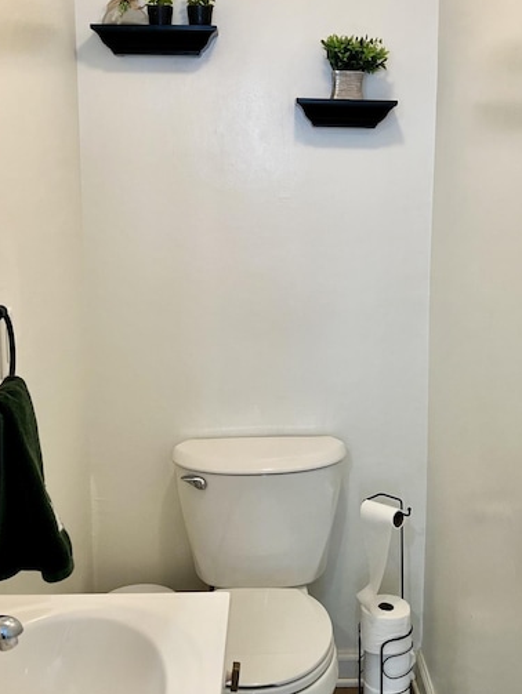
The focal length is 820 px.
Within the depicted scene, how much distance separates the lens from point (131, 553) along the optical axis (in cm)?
247

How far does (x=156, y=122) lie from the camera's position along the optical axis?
7.32 ft

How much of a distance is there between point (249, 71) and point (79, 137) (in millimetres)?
500

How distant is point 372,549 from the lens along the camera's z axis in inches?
91.4

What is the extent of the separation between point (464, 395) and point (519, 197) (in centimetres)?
61

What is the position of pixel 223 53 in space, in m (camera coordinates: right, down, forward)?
(-0.10, -0.81, 2.20)

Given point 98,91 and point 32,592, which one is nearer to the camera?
point 32,592

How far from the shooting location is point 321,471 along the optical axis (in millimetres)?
2256

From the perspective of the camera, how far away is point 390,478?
2.45 metres

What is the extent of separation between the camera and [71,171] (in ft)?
7.03

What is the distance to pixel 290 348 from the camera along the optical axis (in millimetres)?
2369

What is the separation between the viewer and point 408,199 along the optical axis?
2.29 meters

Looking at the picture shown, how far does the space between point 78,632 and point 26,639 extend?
0.25ft

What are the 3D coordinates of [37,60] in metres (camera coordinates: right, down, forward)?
(-0.50, -0.64, 1.81)

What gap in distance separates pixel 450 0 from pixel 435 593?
162cm

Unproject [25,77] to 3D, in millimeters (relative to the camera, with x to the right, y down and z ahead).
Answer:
(-499, -572, 1722)

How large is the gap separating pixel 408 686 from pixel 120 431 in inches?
42.3

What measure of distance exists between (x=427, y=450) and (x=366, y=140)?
0.92 m

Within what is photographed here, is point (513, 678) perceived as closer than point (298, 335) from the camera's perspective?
Yes

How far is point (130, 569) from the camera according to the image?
2481mm
